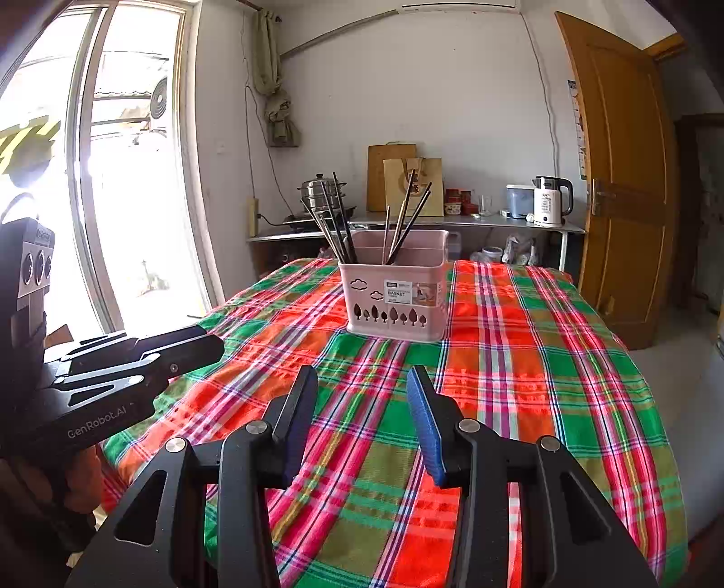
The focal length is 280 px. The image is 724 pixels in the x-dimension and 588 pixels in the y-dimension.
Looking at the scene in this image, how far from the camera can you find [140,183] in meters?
1.675

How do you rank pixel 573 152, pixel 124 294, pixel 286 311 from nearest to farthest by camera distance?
pixel 286 311 < pixel 573 152 < pixel 124 294

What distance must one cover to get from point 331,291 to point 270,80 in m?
1.668

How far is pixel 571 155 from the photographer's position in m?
1.155

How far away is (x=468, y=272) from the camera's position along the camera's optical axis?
610 millimetres

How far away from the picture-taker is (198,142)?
110.5 cm

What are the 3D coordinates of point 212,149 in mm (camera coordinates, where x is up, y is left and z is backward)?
(840, 804, -1198)

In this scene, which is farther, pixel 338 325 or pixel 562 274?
pixel 562 274

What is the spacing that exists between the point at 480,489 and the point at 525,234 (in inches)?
63.90

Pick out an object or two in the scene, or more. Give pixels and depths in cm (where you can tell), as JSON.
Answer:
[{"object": "pink utensil basket", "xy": [398, 308], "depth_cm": 38.0}, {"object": "large window", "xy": [118, 158]}, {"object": "metal counter", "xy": [498, 222], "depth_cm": 118.2}, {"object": "white kettle", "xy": [549, 201], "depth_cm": 99.0}]

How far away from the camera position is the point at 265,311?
510mm

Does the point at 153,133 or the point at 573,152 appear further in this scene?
the point at 153,133

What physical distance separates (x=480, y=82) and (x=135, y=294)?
4.409 metres

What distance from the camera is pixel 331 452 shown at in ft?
0.754

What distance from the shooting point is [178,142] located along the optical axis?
1.065 metres

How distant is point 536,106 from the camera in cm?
110.3

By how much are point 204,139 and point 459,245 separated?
1.561 meters

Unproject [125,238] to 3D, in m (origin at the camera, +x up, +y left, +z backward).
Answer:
(0.641, 2.294, -1.947)
